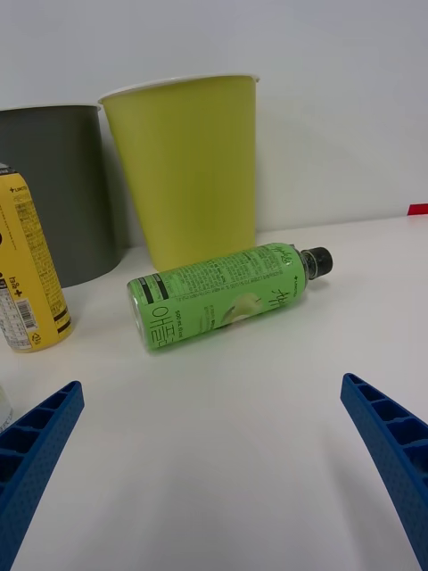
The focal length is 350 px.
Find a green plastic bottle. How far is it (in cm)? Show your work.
Position in the image: (226, 293)
Endpoints: (224, 256), (242, 319)
Apparent span = sqrt((242 - 224)**2 + (319 - 256)**2) = 66 px
Physical span ~ 6.1 cm
Distance from the camera = focal length * physical span / apparent span = 350 * 6.1 / 66 = 32.3 cm
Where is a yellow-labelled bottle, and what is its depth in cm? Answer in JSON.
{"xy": [27, 264], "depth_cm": 31.1}
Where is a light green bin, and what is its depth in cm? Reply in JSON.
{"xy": [189, 169], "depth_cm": 40.9}
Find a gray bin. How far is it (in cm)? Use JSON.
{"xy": [53, 202], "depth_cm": 44.4}
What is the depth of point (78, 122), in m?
0.436
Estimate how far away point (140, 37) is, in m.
0.501
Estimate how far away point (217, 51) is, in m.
0.505
